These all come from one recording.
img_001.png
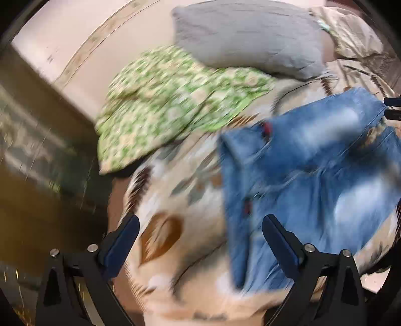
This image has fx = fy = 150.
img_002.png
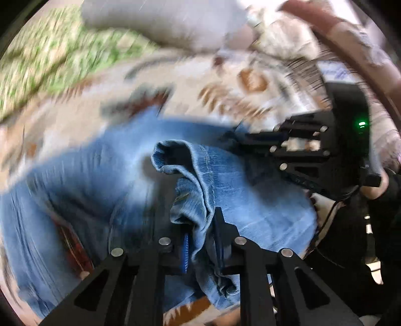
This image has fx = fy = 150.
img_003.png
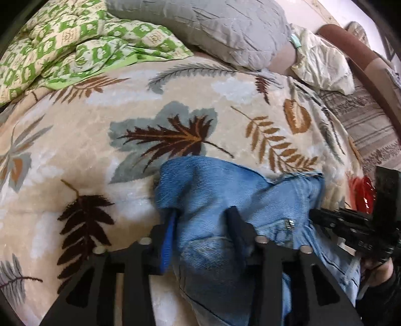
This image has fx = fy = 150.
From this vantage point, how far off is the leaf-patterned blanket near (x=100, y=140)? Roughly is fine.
About 15 cm.

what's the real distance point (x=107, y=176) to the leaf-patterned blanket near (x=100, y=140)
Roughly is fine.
About 5 cm.

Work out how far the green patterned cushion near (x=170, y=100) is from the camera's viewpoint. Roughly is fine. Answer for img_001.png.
About 41 cm.

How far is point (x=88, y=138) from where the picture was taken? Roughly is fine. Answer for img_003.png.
About 14 cm.

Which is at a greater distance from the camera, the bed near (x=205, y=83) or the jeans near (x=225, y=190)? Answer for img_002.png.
The bed.

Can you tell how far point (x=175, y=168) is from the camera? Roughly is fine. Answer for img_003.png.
About 12 cm.

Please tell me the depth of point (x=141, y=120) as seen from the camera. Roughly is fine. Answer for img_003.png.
About 18 cm.

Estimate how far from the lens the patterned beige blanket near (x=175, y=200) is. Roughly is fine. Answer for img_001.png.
About 38 cm.

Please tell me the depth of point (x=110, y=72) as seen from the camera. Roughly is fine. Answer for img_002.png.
About 26 cm.

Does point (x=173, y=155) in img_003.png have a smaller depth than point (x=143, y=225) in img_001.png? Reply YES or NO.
YES.

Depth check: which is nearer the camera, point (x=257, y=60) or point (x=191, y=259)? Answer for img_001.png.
Point (x=191, y=259).

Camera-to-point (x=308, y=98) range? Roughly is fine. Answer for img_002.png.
About 43 cm.

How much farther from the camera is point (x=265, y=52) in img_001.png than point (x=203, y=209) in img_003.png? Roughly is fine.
24 cm.

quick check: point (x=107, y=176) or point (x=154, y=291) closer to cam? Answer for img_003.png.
Point (x=154, y=291).

